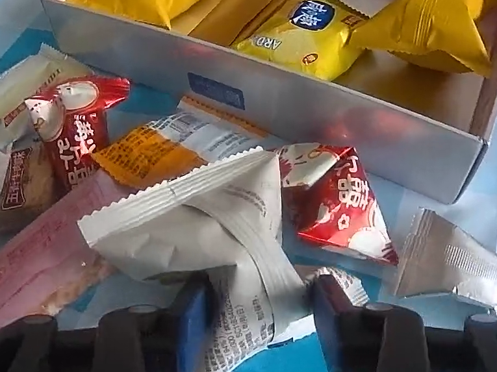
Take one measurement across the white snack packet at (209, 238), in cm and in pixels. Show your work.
True span ≈ 5.7 cm
Endpoints: (169, 180), (277, 338)
Span in the image = √((277 − 169)² + (338 − 180)²) = 191 px
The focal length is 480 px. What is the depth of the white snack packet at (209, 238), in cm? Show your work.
Depth = focal length × true span ÷ span in the image = 480 × 5.7 ÷ 191 = 14.3 cm
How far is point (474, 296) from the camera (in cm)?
17.3
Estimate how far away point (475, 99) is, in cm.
25.7
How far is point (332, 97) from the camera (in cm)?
20.4
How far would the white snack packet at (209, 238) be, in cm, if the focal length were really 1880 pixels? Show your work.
Depth = focal length × true span ÷ span in the image = 1880 × 5.7 ÷ 191 = 56.1 cm
